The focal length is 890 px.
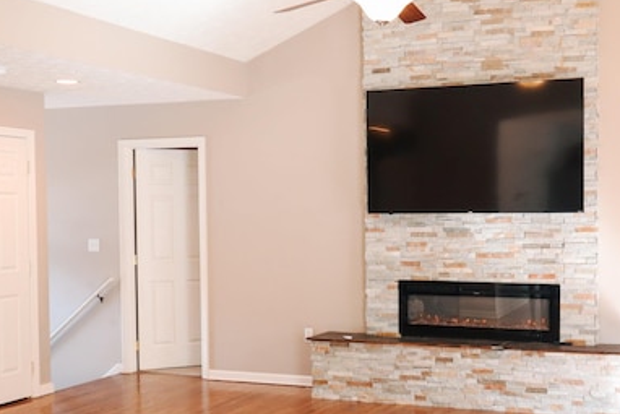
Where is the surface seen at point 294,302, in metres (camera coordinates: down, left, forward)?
(0.83, 0.13, 7.68)

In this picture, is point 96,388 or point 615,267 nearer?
point 615,267

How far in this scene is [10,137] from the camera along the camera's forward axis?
23.5 feet

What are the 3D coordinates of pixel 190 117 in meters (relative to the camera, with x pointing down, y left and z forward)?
(-0.79, 1.06, 8.13)

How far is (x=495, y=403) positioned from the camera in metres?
6.49

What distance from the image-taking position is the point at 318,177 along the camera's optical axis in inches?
299

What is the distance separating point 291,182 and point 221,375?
73.0 inches

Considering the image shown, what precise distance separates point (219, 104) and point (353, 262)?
1861mm

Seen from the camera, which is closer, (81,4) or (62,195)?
(81,4)

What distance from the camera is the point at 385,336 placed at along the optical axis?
7152mm

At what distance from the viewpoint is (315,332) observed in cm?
758

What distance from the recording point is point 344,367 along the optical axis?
23.0 feet

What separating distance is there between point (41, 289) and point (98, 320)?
131 centimetres

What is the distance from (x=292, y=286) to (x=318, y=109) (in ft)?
5.00

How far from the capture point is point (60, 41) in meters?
5.73

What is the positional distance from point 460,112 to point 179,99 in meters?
2.56

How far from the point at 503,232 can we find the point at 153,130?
11.2 ft

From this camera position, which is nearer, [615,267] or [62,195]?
[615,267]

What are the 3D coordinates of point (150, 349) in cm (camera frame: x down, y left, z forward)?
(136, 151, 854)

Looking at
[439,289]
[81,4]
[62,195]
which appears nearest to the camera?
[81,4]

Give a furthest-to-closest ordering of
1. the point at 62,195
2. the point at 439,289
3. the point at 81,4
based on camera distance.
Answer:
the point at 62,195
the point at 439,289
the point at 81,4

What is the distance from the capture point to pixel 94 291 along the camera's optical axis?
8.66m

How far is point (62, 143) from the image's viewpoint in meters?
8.74
